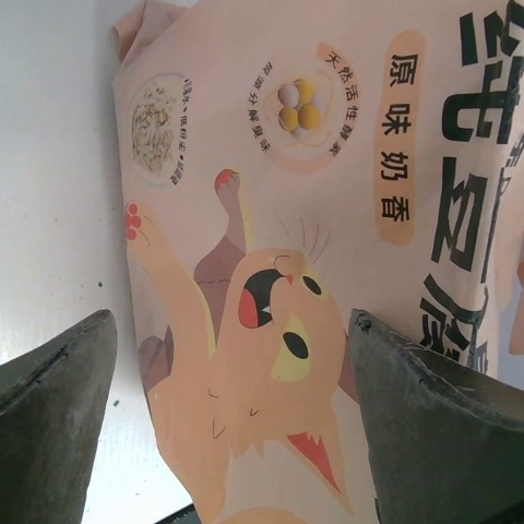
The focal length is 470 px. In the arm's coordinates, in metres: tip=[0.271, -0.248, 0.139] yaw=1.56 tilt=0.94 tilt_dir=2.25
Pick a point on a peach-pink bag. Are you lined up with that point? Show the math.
Peach-pink bag: at (337, 124)
Spot straight below the gripper: (43, 240)
Gap right in the picture ≈ 0.026 m
Gap up in the picture ≈ 0.059 m
Picture right, in the arm's axes = (cos(yaw), sin(yaw)) = (cos(1.56), sin(1.56)) = (0.011, 1.000)
Picture up, in the arm's axes = (-sin(yaw), cos(yaw)) = (-1.000, 0.011)
Move = gap right × picture right + gap up × picture up = 0.026 × (0.011, 1.000) + 0.059 × (-1.000, 0.011) = (-0.059, 0.027) m
New position = tip + move = (0.271, -0.248) + (-0.059, 0.027) = (0.212, -0.221) m
Length of the move = √((-0.059)² + 0.027²) = 0.065 m
Lined up (within 0.02 m)? 0.065 ≥ 0.02, so no
